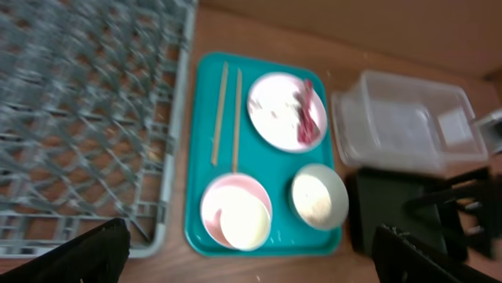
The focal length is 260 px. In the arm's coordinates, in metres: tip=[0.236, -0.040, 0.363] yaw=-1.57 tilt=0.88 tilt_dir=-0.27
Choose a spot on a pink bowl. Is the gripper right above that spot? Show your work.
Pink bowl: pixel (230, 184)
Where the gripper would land: (179, 240)
Gap right in the picture ≈ 0.072 m
Gap up in the picture ≈ 0.092 m
Picture right, in the arm's axes = (cos(yaw), sin(yaw)) = (cos(-1.57), sin(-1.57)) = (0.001, -1.000)
Picture up, in the arm's axes = (-sin(yaw), cos(yaw)) = (1.000, 0.001)
Move = gap right × picture right + gap up × picture up = 0.072 × (0.001, -1.000) + 0.092 × (1.000, 0.001) = (0.092, -0.072) m
Target = tip + move = (0.236, -0.040) + (0.092, -0.072) = (0.328, -0.112) m
Length of the move = √(0.092² + (-0.072)²) = 0.117 m
Lined up (within 0.02 m)? 0.117 ≥ 0.02, so no
